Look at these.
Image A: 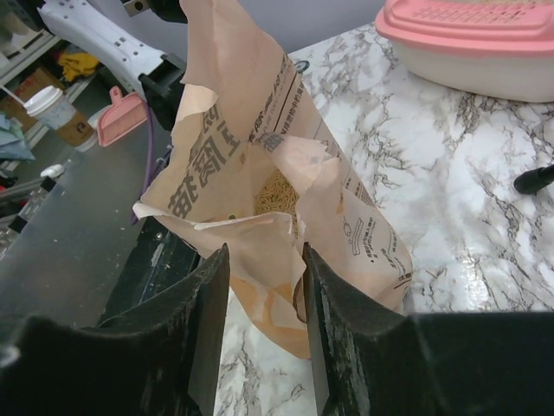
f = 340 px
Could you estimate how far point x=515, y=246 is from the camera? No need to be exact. 273 mm.
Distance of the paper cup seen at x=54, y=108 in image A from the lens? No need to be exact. 758 mm.
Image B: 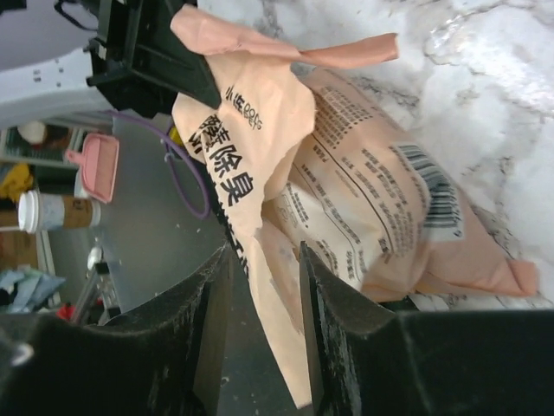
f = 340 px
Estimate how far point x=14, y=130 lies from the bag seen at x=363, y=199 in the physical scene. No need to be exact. 2650 mm.
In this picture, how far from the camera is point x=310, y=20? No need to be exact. 371 mm.
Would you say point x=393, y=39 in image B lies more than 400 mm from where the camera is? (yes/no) No.
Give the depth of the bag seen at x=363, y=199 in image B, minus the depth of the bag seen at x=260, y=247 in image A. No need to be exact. 45 mm.
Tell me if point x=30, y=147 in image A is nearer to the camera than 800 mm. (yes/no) No.
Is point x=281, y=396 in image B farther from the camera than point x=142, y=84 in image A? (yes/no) No.
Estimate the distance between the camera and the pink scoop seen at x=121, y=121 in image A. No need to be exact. 823 mm.
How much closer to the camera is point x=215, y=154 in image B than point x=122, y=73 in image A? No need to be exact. 239 mm.
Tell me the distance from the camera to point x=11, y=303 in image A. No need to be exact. 549 mm.
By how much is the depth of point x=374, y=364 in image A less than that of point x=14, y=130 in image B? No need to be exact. 2089 mm.
